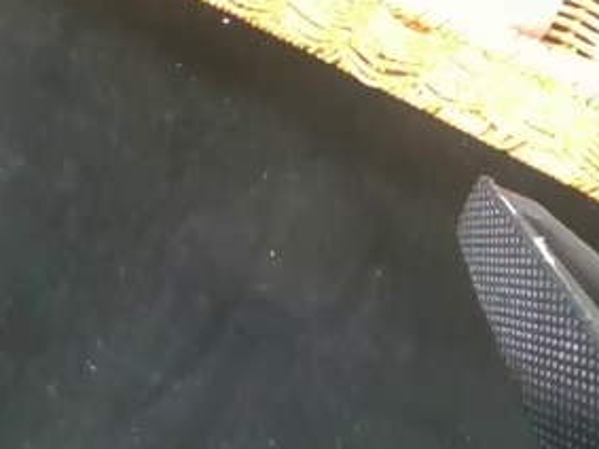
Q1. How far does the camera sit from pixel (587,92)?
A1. It's 8.2 inches away.

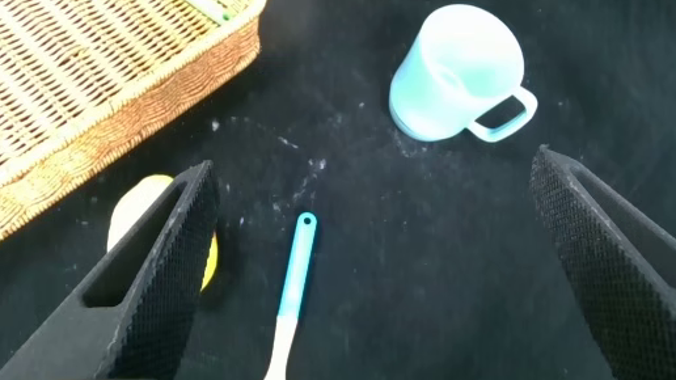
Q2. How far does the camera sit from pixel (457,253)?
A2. It's 14.0 inches away.

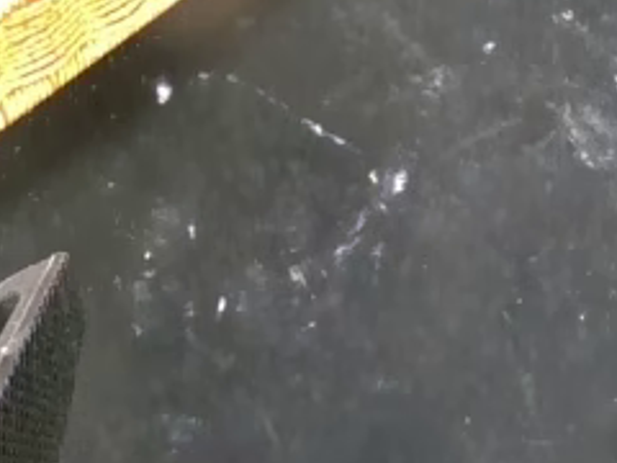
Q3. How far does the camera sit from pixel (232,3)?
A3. It's 12.5 inches away.

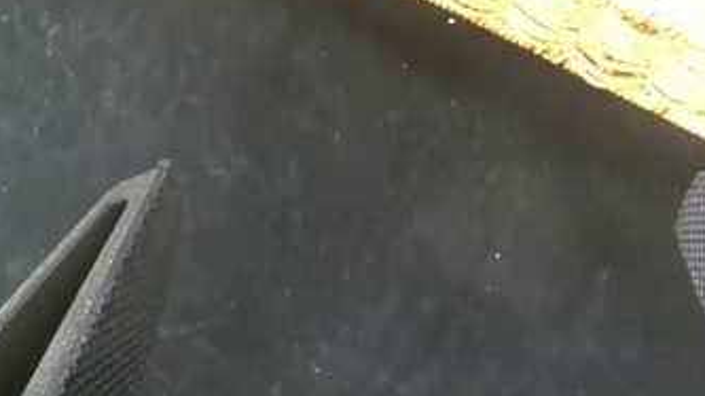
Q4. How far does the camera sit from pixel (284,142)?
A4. It's 10.3 inches away.

